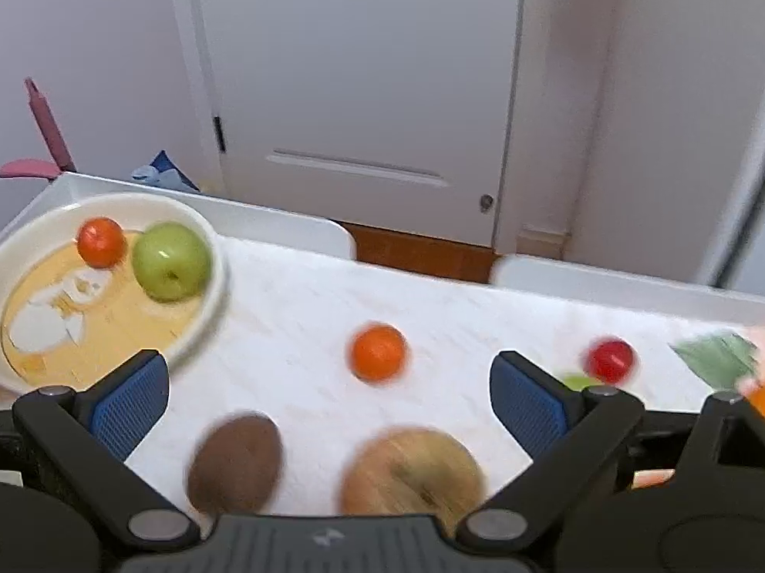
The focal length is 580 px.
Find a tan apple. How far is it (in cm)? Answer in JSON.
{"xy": [412, 473], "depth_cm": 23.9}
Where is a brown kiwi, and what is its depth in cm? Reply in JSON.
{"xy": [235, 461], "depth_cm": 27.6}
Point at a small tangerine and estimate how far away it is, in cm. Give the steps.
Location: (100, 242)
Edge pixels: (101, 217), (101, 269)
Apparent size = 269 - 217 = 52 px
Physical size ≈ 4.0 cm
Distance from the camera = focal length × physical size / apparent size = 580 × 4.0 / 52 = 44.6 cm
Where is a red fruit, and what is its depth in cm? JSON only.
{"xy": [609, 360], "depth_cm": 31.9}
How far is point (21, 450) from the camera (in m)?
0.080
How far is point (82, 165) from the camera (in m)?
1.146
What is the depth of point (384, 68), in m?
1.273
